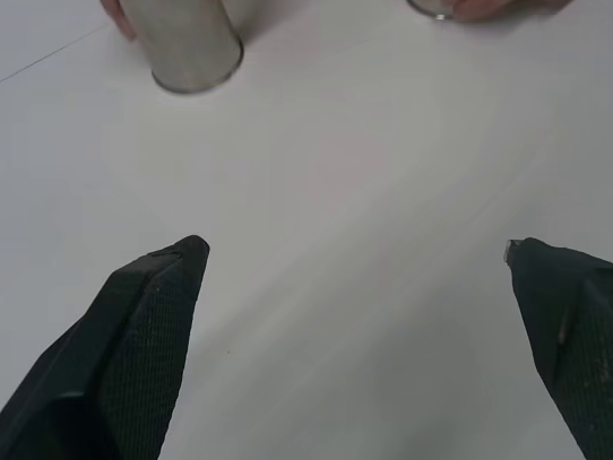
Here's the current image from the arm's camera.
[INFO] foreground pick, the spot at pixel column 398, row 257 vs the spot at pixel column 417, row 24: spot at pixel column 398, row 257
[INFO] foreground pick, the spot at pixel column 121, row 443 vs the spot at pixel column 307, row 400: spot at pixel column 121, row 443
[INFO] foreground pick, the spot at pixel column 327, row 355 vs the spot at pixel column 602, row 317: spot at pixel column 602, row 317
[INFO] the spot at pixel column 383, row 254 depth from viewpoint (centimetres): 21
